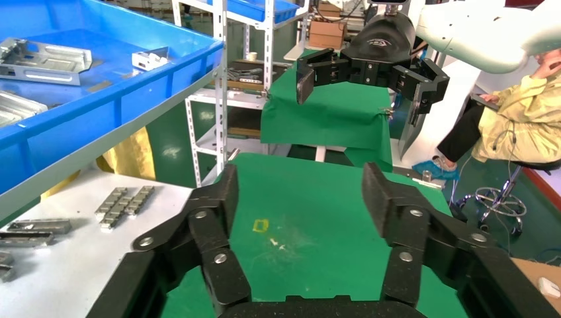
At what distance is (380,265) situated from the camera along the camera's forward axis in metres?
0.496

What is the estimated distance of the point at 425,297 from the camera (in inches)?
17.01

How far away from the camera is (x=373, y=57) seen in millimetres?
312

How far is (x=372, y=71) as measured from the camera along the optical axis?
1.037ft
